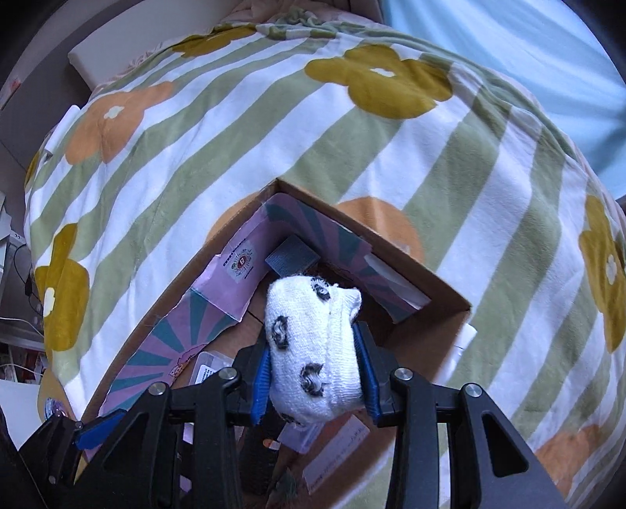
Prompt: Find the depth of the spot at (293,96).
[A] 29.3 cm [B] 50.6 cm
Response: [A] 29.3 cm

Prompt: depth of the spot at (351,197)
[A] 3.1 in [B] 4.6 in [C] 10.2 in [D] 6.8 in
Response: [C] 10.2 in

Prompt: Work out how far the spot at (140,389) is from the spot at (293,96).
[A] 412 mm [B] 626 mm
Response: [A] 412 mm

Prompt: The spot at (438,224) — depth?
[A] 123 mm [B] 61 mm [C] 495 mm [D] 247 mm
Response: [D] 247 mm

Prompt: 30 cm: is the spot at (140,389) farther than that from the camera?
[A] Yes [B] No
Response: [B] No

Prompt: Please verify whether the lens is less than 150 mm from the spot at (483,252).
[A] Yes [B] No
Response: [B] No

